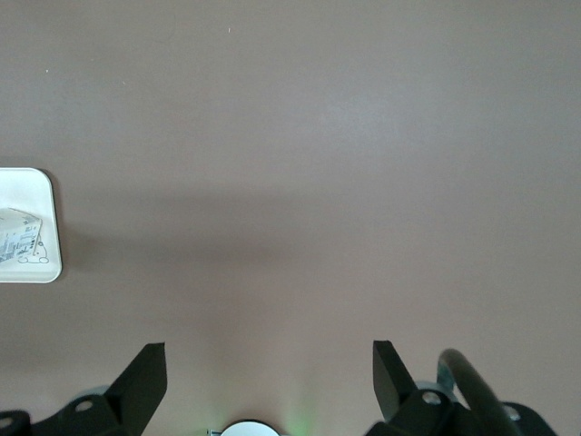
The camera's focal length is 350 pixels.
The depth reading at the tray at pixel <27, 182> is 63.9 centimeters.
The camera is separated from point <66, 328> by 70.4 centimeters.
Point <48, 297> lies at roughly 69.2 centimeters from the camera.
